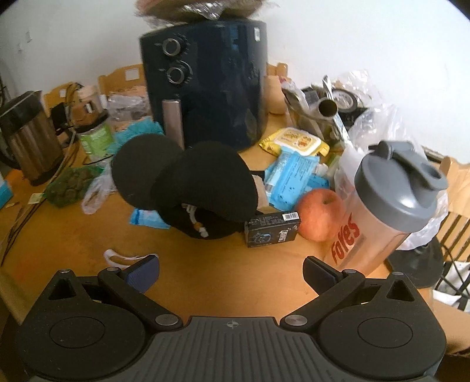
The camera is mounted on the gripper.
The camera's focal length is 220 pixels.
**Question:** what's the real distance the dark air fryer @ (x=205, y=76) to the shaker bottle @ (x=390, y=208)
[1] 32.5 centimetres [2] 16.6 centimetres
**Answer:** [1] 32.5 centimetres

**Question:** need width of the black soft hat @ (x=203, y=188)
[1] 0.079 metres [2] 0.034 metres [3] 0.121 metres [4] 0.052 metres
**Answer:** [3] 0.121 metres

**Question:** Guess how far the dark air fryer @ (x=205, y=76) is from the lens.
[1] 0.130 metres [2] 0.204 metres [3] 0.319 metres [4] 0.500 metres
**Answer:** [3] 0.319 metres

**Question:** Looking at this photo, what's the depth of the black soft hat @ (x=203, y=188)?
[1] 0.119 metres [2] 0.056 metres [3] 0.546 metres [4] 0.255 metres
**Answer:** [4] 0.255 metres

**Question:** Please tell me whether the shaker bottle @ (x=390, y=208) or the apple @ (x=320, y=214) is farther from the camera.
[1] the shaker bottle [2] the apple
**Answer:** [2] the apple

